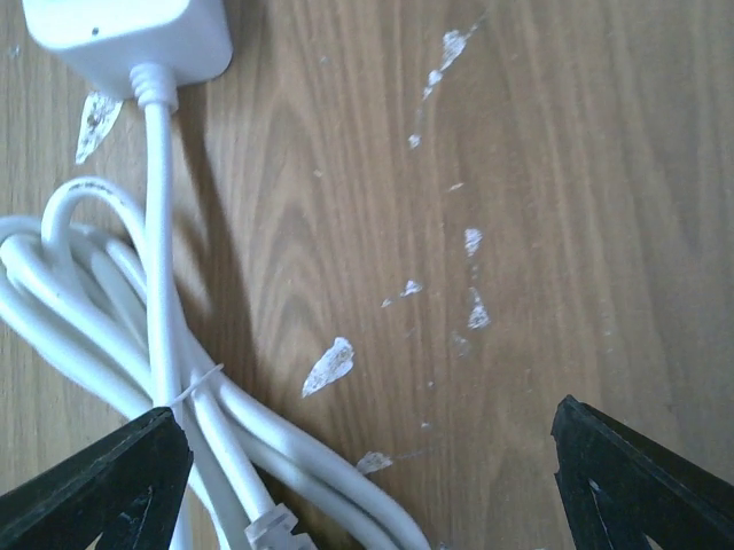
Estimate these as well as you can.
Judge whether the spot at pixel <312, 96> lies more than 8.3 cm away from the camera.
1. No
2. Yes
2.

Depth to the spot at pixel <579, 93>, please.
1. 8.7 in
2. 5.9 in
2.

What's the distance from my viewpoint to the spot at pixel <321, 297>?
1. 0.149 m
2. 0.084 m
1.

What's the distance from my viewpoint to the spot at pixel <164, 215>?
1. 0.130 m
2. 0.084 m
1.

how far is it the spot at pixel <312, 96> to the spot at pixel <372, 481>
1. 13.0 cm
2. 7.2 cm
1.

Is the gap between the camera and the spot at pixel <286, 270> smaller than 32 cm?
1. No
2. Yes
2.

